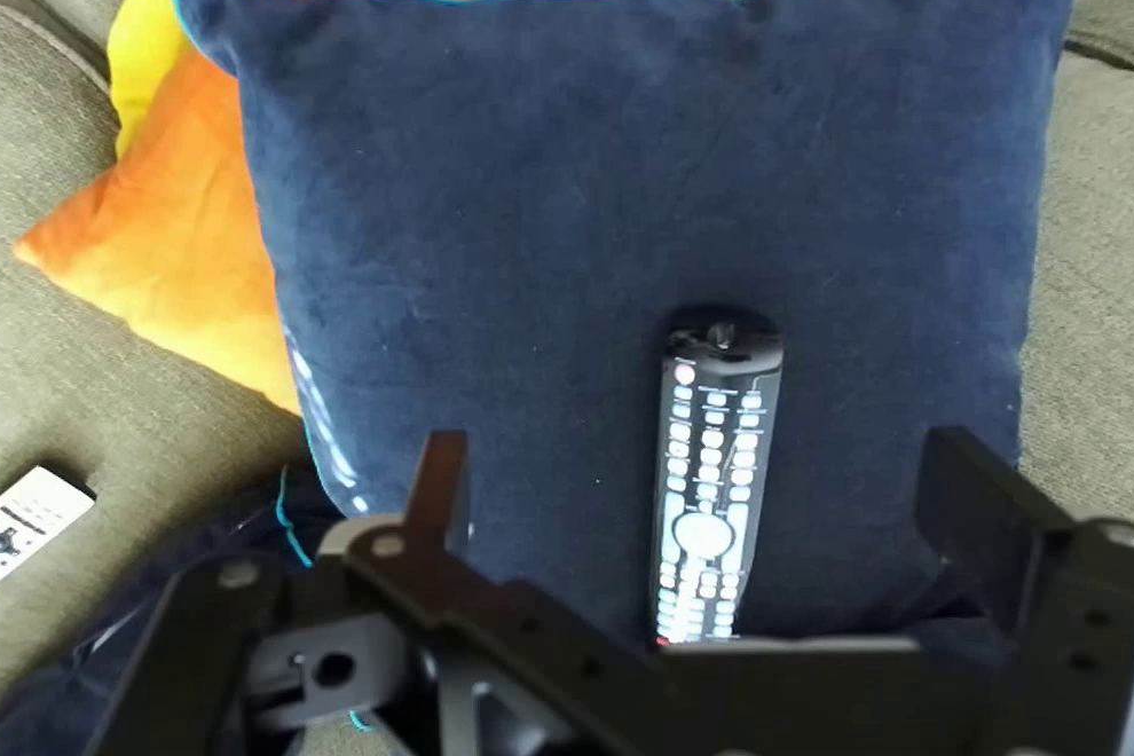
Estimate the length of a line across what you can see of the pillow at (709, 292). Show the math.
Real size ≈ 35.9 cm
Endpoints: (283, 315), (1030, 275)
Size in the image = √((1030 - 283)² + (315 - 275)²) = 748 px
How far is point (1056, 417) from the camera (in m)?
0.53
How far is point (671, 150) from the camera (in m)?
0.35
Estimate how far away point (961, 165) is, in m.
0.37
